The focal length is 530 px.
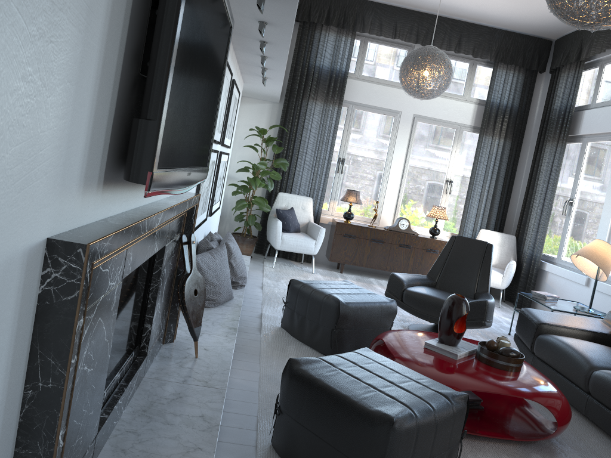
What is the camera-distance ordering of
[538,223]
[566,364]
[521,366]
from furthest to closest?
[538,223] > [566,364] > [521,366]

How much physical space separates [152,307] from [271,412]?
2.50 ft

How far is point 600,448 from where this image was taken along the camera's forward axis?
2.72 m

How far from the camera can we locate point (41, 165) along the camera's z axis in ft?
3.01

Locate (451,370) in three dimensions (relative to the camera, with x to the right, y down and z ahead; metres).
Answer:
(0.73, 0.81, 2.62)

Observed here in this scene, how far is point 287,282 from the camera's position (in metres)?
5.28

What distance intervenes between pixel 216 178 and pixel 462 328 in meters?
2.17

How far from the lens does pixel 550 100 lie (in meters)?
6.42

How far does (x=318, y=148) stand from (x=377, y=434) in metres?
4.93

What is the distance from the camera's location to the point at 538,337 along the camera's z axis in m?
3.62

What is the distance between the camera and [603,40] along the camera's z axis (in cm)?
549

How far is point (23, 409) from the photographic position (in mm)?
1026

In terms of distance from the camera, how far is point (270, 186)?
594 cm

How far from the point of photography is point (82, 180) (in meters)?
1.14

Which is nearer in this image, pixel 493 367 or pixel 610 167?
pixel 493 367

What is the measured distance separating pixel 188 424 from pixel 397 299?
8.51 ft

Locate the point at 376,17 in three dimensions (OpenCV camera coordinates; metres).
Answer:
(0.85, -2.30, 6.39)

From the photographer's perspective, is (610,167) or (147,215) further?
(610,167)

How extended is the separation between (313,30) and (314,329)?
4.16 meters

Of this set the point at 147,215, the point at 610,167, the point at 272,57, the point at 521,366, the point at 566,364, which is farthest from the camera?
the point at 610,167

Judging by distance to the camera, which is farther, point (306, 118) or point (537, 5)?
point (306, 118)

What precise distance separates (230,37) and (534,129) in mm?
5569

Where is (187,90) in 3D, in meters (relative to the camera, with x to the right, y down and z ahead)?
(-0.34, -0.34, 1.54)
